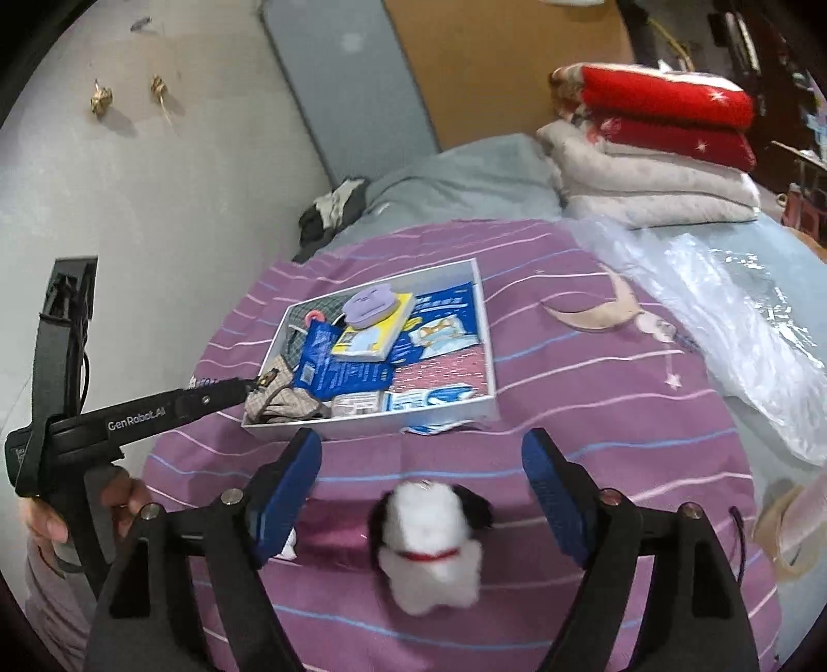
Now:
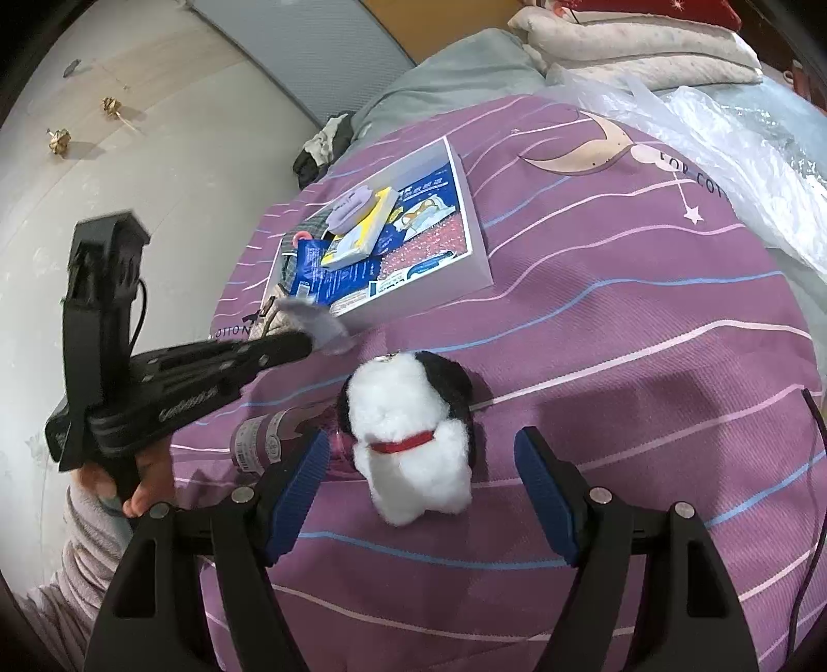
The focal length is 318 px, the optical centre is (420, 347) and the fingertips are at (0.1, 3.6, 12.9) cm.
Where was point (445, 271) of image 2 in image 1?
[465, 406]
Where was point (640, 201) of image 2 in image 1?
[635, 368]
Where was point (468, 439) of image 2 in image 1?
[481, 555]
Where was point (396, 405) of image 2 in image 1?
[435, 527]
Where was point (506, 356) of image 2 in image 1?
[511, 491]
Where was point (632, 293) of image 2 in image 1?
[617, 454]
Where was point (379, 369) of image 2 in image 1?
[423, 498]
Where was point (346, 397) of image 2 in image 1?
[383, 511]
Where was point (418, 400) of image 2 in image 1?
[454, 526]
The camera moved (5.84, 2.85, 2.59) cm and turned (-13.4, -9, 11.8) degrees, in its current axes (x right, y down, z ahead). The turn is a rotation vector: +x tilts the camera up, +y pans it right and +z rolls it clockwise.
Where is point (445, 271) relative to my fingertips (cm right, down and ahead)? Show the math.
Match in image 1: (465, 406)
Lens distortion: small
With the camera's turn undone = (465, 406) rotated by (13.4, 9, -11.8) degrees = (520, 316)
Shift in x = 520 - 445 = 75 px
Pixels from centre = 520 - 420 = 100 px
Depth = (focal length × move right - pixels from centre × move ahead) / shift = (318 × 5.84 - 100 × 2.59) / 75 = (1857.12 - 259) / 75 = 1598.12 / 75 = 21.3 cm
Right of the camera = (x - centre x) × depth / focal length = (445 - 420) × 21.3 / 318 = 1.7 cm
Down from the camera = (y - centre y) × depth / focal length = (271 - 347) × 21.3 / 318 = -5.1 cm
Offset = (right, down, depth) - fingertips = (1.7, -5.1, 21.3) - (0.1, 3.6, 12.9) = (1.6, -8.7, 8.4) cm
Would the fingertips close on that exact spot? no
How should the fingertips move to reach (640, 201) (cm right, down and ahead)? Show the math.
Match in image 1: (635, 368)
Lens distortion: too large to triangulate
Estimated depth ≈ 16.1 cm
Right of the camera ≈ 15.0 cm
Down from the camera ≈ -9.9 cm
Offset = (right, down, depth) - fingertips = (15.0, -9.9, 16.1) - (0.1, 3.6, 12.9) = (14.9, -13.5, 3.2) cm
Would the fingertips close on that exact spot? no
